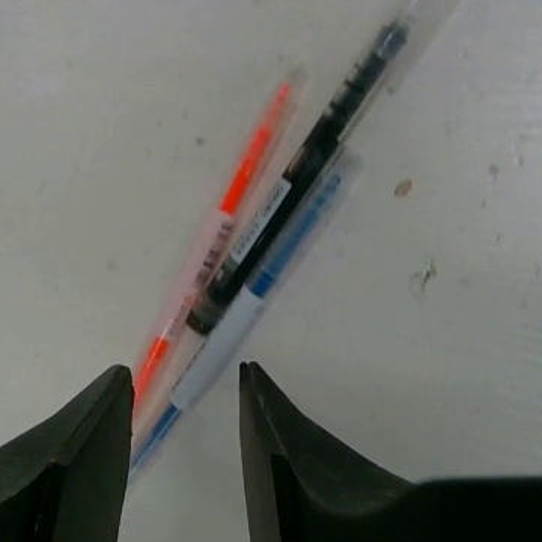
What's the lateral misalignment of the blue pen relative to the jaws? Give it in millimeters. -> right: 17 millimetres
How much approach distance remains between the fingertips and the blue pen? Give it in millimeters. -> 42 millimetres
